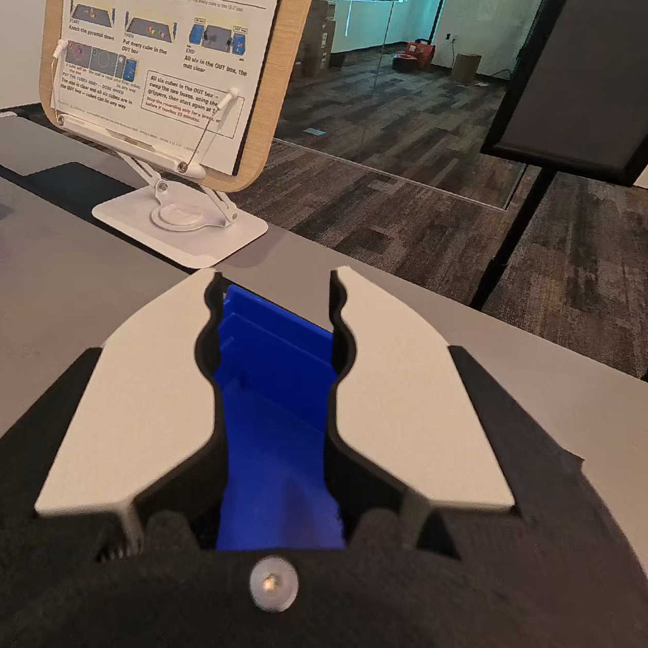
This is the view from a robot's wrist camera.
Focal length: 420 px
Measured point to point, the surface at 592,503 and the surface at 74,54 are 0.608 metres apart.
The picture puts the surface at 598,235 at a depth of 2.583 metres.
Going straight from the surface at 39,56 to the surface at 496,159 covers 3.500 metres.
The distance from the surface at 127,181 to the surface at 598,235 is 2.723 metres.
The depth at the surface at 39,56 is 2.555 metres.
